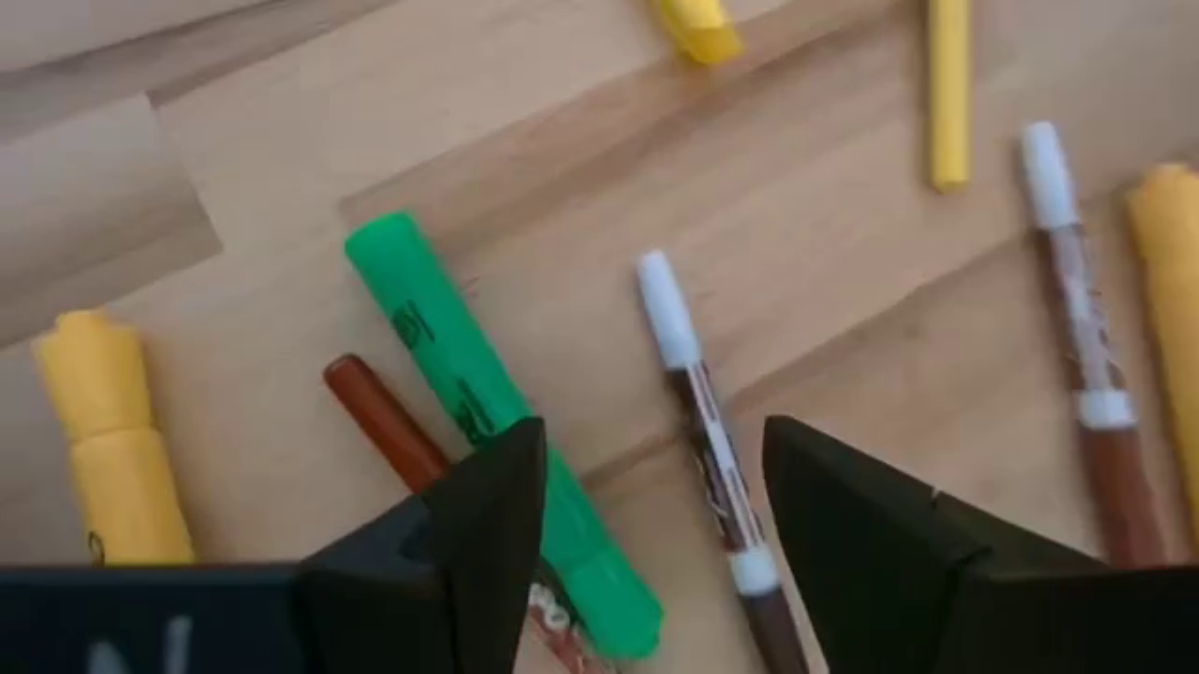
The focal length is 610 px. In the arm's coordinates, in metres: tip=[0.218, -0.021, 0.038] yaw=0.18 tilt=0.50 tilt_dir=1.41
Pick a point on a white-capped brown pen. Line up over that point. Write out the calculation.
White-capped brown pen: pixel (707, 422)
Where the gripper would land: (609, 438)
Gap right in the picture: about 0.024 m
Gap up in the picture: about 0.004 m
Picture right, in the arm's axes = (cos(yaw), sin(yaw)) = (cos(0.18), sin(0.18)) = (0.984, 0.179)
Picture up, in the arm's axes = (-sin(yaw), cos(yaw)) = (-0.179, 0.984)
Move = gap right * picture right + gap up * picture up = 0.024 * (0.984, 0.179) + 0.004 * (-0.179, 0.984) = (0.023, 0.008) m
Goal = tip + move = (0.218, -0.021) + (0.023, 0.008) = (0.241, -0.013) m
Length of the move = sqrt(0.023^2 + 0.008^2) = 0.024 m
Lined up already (within 0.02 m)? 0.024 >= 0.02, so no
